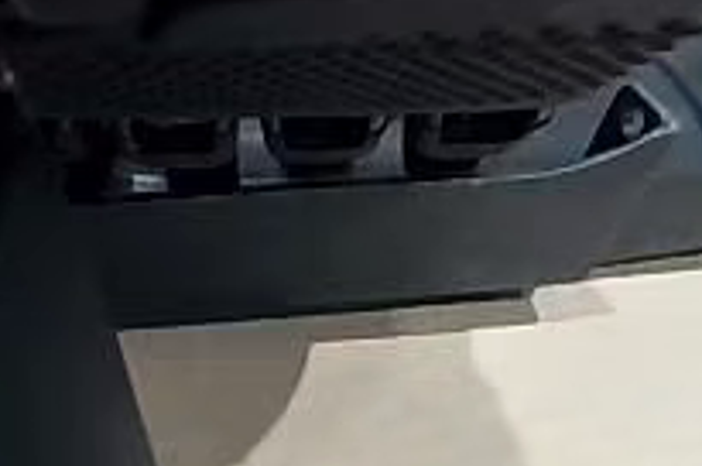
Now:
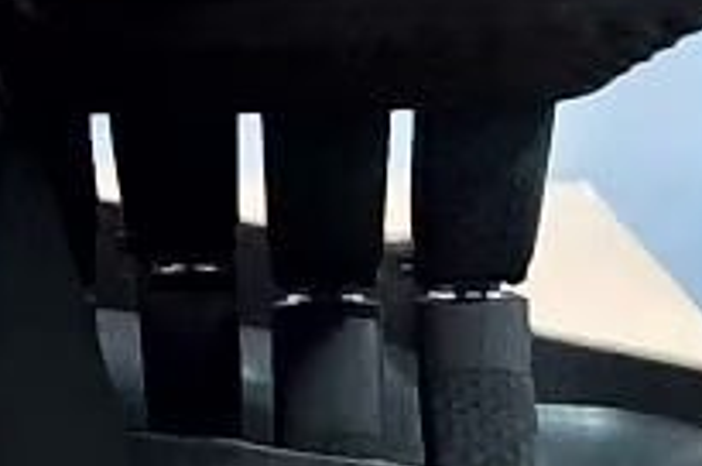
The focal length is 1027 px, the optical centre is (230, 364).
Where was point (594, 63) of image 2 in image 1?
on the gripper
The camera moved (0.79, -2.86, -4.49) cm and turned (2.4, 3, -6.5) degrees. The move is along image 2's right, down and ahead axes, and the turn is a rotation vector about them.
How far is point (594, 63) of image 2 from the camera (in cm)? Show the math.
Match in image 1: it moves with the camera, so can't triangulate
Depth ≈ 7.2 cm
